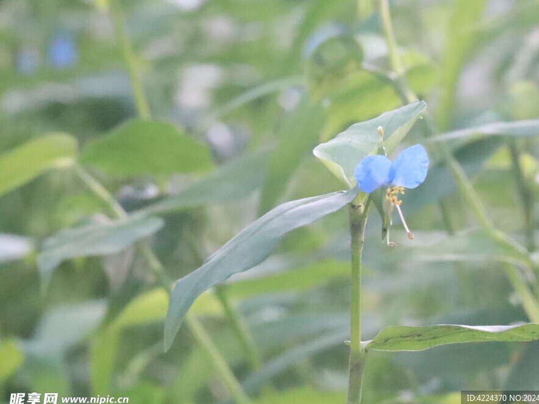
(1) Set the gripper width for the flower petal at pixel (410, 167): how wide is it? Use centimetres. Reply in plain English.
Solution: The flower petal at pixel (410, 167): about 0.9cm.
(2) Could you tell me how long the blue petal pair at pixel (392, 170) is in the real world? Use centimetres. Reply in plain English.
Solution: I make the blue petal pair at pixel (392, 170) about 1.8cm.
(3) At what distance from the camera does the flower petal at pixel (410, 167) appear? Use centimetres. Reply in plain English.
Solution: Close to 23.3cm.
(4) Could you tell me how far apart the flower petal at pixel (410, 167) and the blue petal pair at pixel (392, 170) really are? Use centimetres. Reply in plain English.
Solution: I'd say 0.7cm.
